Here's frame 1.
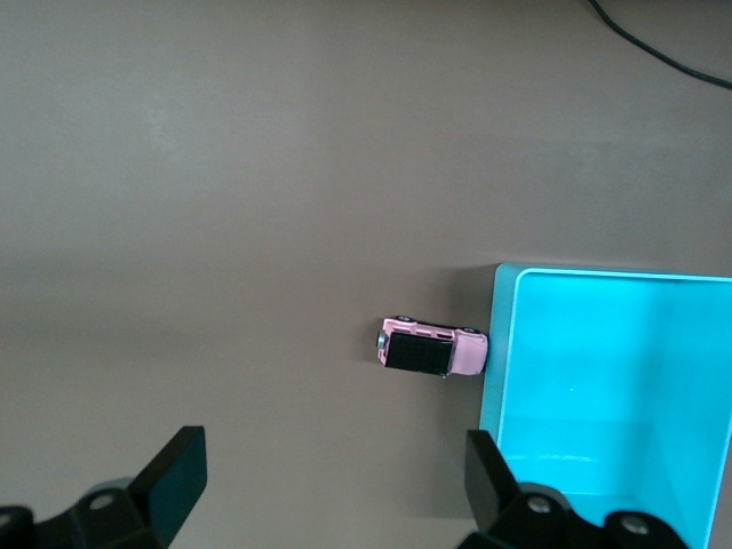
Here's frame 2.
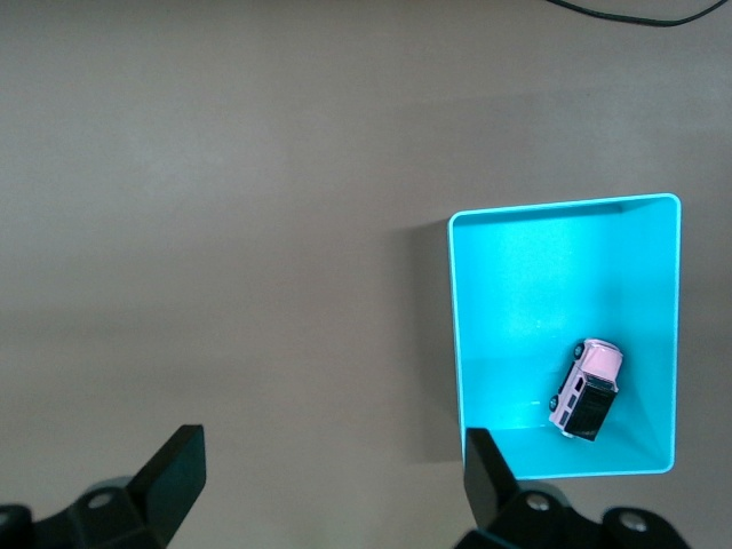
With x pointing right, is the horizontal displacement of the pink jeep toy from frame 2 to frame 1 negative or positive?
Negative.
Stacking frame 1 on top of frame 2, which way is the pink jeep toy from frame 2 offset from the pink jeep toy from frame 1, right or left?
Right.
